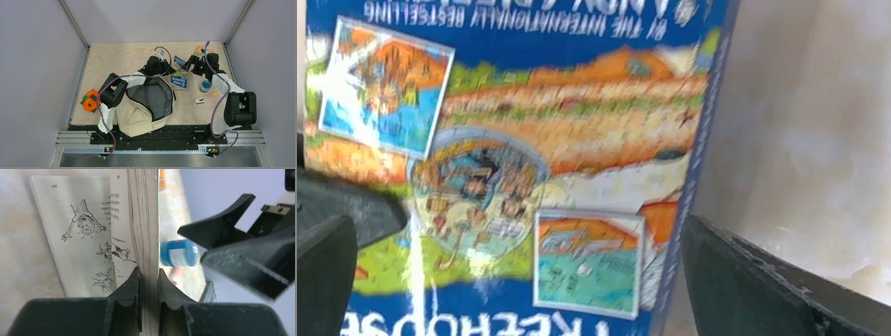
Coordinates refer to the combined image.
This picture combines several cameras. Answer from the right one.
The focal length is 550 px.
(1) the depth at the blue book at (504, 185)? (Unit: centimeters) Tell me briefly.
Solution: Close to 18.3 centimetres.
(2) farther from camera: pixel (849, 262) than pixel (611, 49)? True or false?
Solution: true
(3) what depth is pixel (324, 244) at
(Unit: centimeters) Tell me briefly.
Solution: 11.8 centimetres or so.
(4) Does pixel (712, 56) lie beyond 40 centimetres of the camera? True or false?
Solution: false
